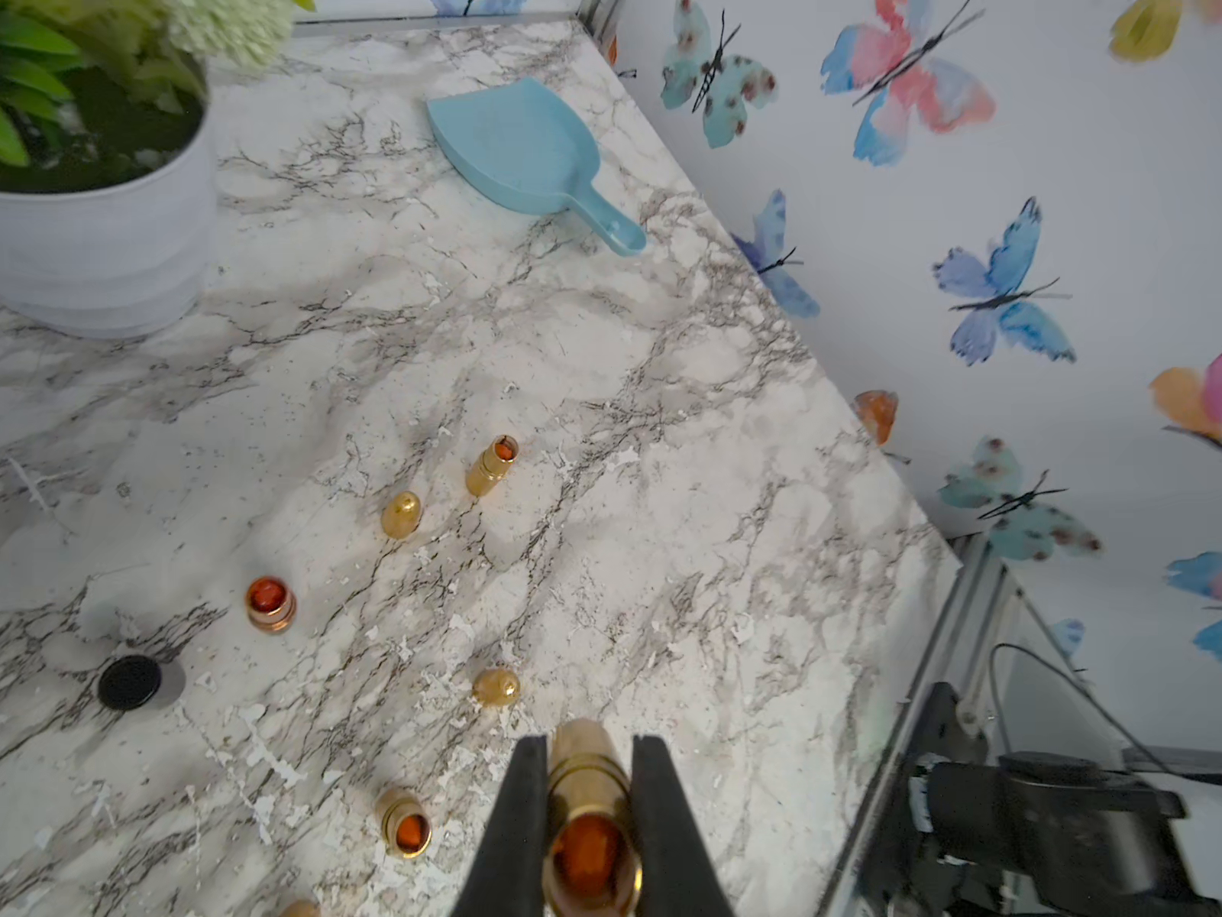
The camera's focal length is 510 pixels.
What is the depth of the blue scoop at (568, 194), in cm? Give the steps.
True size ≈ 19.5 cm
Opposite edges: (467, 93), (629, 254)
Size in pixels = sqrt((629 - 467)^2 + (254 - 93)^2) = 228 px
Distance = focal length * true size / size in pixels = 510 * 19.5 / 228 = 43.6 cm
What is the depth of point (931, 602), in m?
0.52
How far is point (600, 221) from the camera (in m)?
0.42
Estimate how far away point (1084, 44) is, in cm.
38.5
